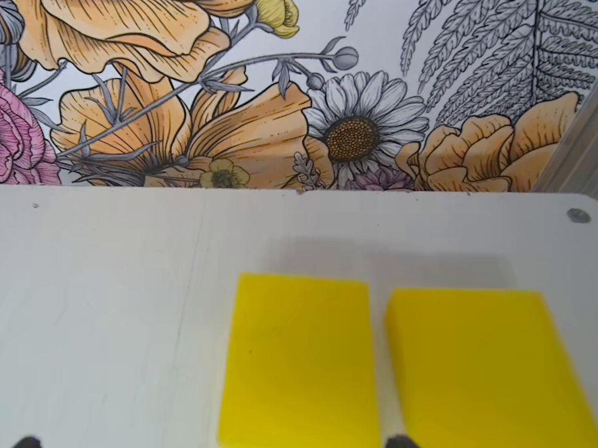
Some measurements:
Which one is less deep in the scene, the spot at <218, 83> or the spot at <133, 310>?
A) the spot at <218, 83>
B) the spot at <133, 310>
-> B)
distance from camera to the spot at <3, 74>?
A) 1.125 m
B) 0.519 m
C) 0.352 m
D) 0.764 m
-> C)
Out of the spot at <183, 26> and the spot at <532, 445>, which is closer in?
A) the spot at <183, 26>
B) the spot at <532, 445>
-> B)
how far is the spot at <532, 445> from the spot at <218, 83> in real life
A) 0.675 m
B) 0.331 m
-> B)
